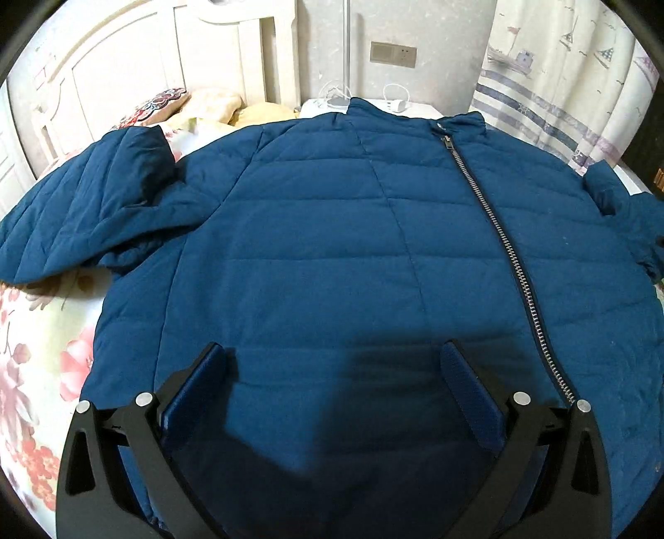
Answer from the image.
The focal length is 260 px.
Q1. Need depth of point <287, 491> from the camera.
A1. 7.5 centimetres.

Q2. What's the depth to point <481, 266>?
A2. 13.7 centimetres.

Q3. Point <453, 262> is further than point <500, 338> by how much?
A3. 3.0 centimetres.

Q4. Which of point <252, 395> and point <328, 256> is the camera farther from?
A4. Point <328, 256>.

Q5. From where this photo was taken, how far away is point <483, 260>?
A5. 14.0 centimetres.

